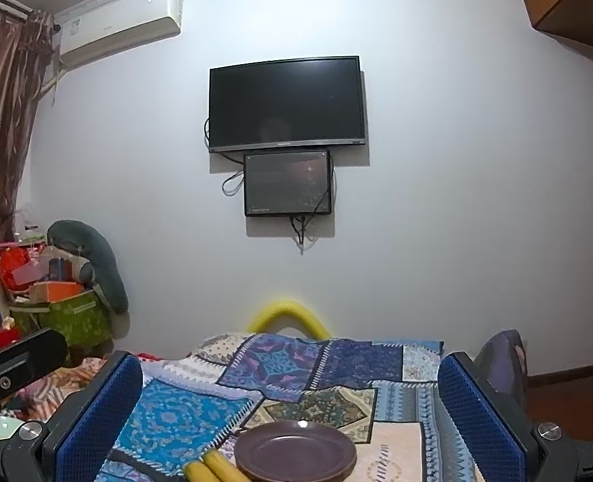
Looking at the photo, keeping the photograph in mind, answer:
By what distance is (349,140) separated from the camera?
4.970ft

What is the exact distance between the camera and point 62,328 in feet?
4.491

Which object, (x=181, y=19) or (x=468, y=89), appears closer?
(x=468, y=89)

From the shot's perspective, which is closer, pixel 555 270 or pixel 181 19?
pixel 555 270

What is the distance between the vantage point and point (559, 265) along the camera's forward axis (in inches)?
58.26

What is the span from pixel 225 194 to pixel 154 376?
108.9 cm

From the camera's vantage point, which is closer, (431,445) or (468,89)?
(431,445)

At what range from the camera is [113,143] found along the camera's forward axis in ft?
5.714

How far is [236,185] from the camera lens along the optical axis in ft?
5.473

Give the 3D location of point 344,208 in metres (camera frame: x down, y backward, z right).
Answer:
(-0.152, -1.608, 0.222)

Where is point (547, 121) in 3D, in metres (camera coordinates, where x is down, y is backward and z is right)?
(-0.650, -1.438, 1.332)

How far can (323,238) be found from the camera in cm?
163.2

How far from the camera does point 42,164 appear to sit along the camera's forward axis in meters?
1.816

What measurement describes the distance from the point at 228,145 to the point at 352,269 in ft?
2.692

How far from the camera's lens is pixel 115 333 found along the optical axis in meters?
1.804

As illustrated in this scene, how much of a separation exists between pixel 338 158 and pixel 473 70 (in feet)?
2.862

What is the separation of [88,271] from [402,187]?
1623 mm
